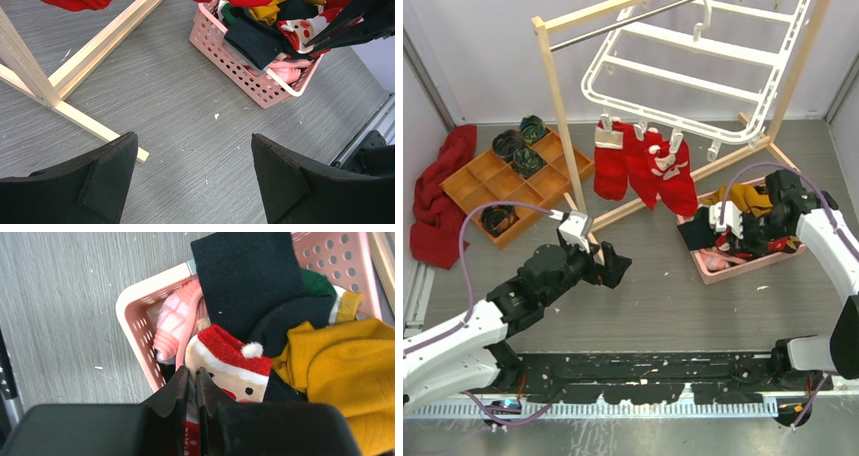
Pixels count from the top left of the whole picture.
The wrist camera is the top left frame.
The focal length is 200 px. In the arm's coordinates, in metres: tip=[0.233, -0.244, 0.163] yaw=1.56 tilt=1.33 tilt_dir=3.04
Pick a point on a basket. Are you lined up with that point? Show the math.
Basket: at (242, 77)
Going straight down, the gripper lands at: (158, 169)
Gap right in the image ≈ 0.125 m
Gap up in the image ≈ 0.155 m
Image right, in the arm's axes = (cos(yaw), sin(yaw)) = (cos(1.56), sin(1.56)) = (0.011, 1.000)
Image up, in the arm's axes = (-sin(yaw), cos(yaw)) = (-1.000, 0.011)
Move = gap right × image right + gap up × image up = 0.125 × (0.011, 1.000) + 0.155 × (-1.000, 0.011) = (-0.154, 0.127) m
Target = tip + move = (0.233, -0.244) + (-0.154, 0.127) = (0.079, -0.117) m
Distance to move = √((-0.154)² + 0.127²) = 0.200 m
Lined up (within 0.02 m)? 0.200 ≥ 0.02, so no
